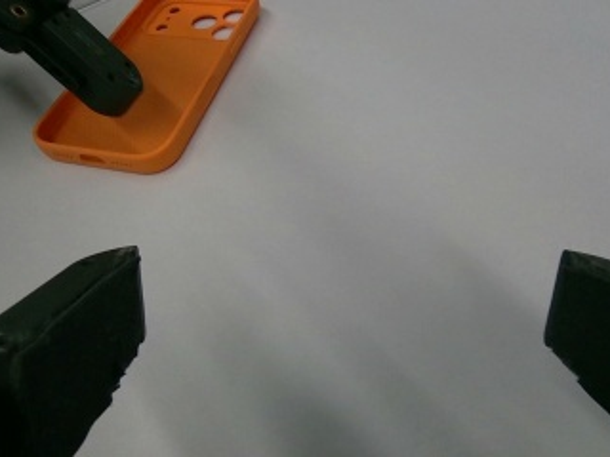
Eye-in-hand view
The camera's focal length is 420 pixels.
The range from the camera to the surface at (515, 271) is 0.151 m.
Relative to the camera, the case located at (176, 86) sits at a depth of 0.225 m.
A string stretched from the case located at (176, 86) to the surface at (82, 288) would measure 0.183 m.
The surface at (180, 50) appears at a camera distance of 0.245 m.
The surface at (298, 381) is at a depth of 0.134 m.
The z-distance from the camera to the surface at (82, 288) is 0.068 m.
From the camera's viewpoint, the closer of the surface at (265, 402) and the surface at (237, 250) is the surface at (265, 402).
